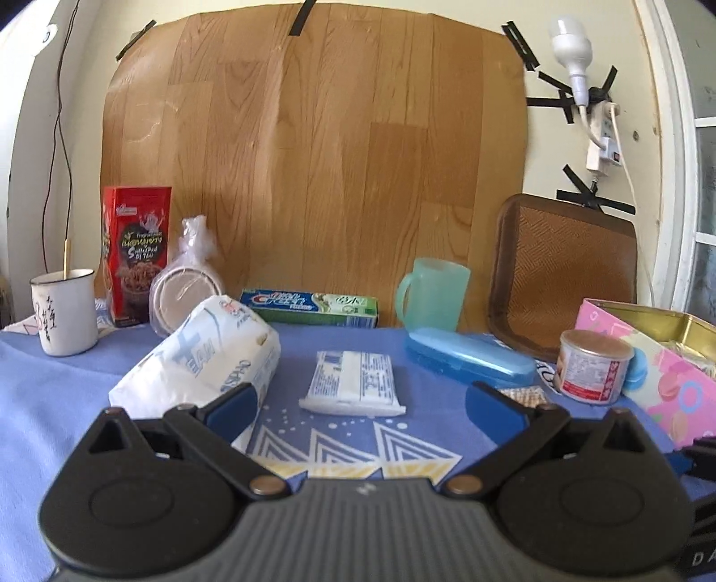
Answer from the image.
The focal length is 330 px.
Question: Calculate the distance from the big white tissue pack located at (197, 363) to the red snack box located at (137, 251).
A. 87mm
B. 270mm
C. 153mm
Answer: B

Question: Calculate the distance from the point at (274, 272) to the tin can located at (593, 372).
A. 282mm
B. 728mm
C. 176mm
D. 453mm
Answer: D

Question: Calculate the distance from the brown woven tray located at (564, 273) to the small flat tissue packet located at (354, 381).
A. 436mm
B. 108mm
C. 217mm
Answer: A

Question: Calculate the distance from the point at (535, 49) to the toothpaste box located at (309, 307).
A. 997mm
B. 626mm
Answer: B

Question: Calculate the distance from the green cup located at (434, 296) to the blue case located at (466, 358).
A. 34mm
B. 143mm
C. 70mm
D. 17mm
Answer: B

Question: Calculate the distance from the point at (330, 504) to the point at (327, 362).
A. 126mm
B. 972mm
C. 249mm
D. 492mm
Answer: C

